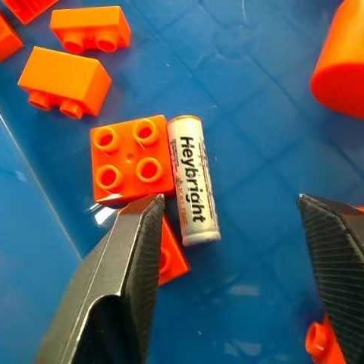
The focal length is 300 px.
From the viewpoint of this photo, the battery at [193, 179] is 12 cm away.
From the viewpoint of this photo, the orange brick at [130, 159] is 12 cm away.
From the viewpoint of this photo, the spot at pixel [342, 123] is 13 cm away.
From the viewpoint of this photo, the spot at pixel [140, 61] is 15 cm away.
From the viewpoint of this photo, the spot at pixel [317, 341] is 10 cm away.
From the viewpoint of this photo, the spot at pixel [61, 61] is 14 cm away.
